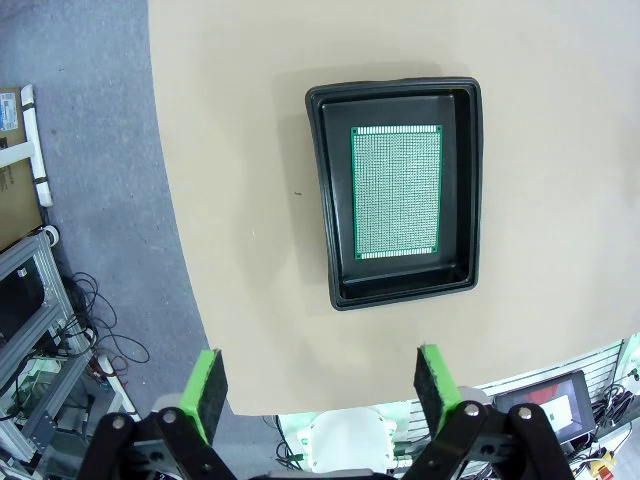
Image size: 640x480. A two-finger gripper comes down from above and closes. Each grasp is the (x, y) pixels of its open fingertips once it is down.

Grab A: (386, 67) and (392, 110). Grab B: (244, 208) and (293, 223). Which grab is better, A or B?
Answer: A

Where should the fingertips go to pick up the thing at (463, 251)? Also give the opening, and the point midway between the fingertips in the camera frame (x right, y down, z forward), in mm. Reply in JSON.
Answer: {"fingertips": [[301, 191], [350, 207]], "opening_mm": 44, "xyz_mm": [5, -38, 301]}

